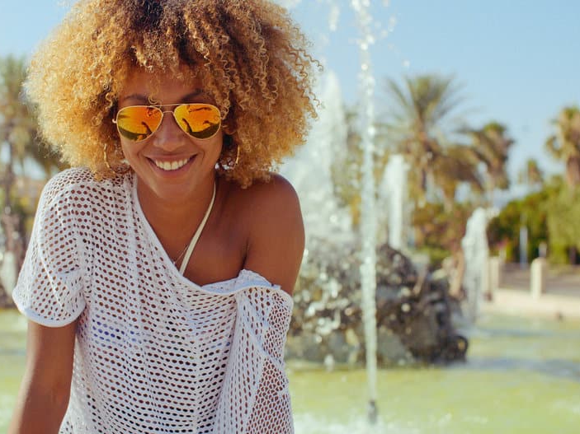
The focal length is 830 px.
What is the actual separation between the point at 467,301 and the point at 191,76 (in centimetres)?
1366

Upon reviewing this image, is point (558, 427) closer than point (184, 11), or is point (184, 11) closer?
point (184, 11)

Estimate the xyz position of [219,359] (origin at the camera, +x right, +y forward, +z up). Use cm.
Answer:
(-14, 164, -28)

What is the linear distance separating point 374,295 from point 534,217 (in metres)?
37.7

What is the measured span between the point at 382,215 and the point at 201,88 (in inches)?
782

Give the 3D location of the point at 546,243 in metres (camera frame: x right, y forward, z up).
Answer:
(13.52, 44.36, -1.39)

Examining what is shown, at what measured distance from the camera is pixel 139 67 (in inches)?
63.1

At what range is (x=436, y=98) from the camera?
2510 cm

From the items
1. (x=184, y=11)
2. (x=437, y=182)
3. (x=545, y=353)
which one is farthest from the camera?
(x=437, y=182)

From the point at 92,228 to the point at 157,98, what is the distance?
0.94 ft

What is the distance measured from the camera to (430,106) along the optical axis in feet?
81.6

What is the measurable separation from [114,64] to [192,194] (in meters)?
0.30

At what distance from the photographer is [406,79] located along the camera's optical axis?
2502 cm

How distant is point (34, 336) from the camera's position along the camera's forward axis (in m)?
1.57

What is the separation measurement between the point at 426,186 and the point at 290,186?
945 inches

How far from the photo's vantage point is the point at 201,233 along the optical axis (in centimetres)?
168

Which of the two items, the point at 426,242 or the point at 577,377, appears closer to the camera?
the point at 577,377

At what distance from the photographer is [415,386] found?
7.13 meters

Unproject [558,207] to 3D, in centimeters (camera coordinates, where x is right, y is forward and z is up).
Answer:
(1271, 3981, 43)

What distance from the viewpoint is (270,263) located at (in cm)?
165

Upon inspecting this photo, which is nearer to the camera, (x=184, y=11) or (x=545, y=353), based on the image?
(x=184, y=11)

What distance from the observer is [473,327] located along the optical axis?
12985 millimetres

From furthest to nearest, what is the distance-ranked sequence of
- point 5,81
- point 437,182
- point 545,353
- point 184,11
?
point 437,182 > point 5,81 > point 545,353 > point 184,11
